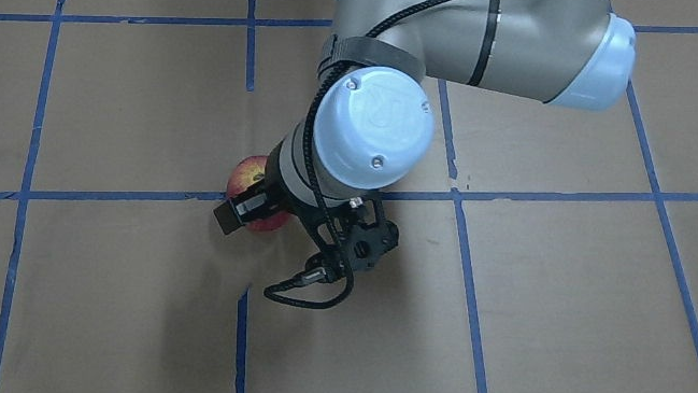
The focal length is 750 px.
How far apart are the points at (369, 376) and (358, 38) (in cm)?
40.2
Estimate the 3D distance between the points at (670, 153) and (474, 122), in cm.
23.8
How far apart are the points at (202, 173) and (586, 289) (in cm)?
44.5
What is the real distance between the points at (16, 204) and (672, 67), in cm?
82.3
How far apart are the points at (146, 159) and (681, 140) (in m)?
0.645
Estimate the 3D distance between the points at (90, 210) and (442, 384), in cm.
42.0
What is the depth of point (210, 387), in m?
0.748
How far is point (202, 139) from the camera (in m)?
0.888
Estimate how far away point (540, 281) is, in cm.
82.4
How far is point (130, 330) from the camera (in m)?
0.774
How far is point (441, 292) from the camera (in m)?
0.807
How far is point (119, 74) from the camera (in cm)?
93.1
